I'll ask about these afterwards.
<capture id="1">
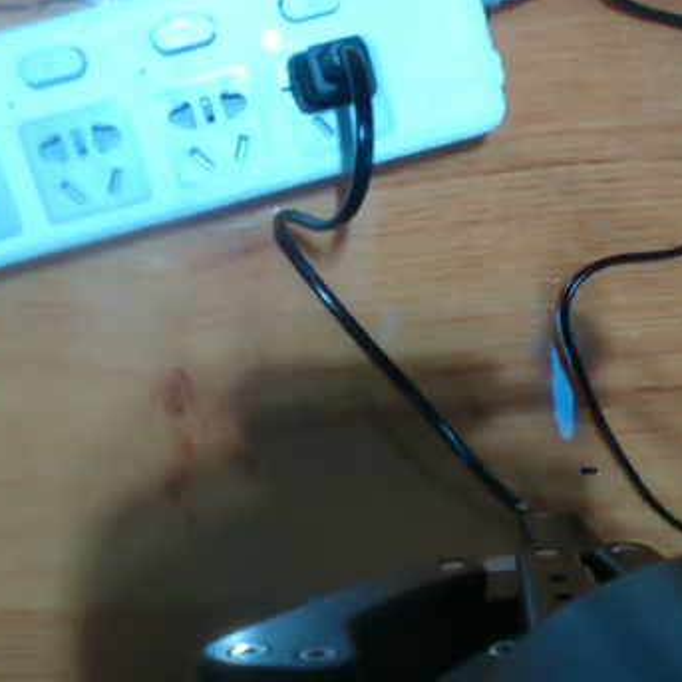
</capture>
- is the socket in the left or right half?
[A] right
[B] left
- B
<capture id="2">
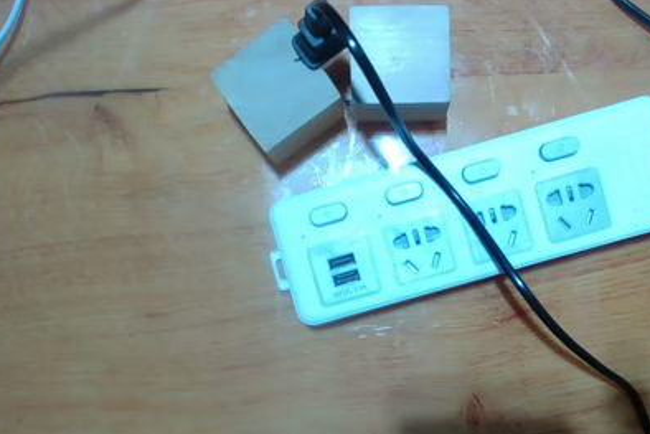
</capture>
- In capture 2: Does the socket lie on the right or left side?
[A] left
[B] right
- B
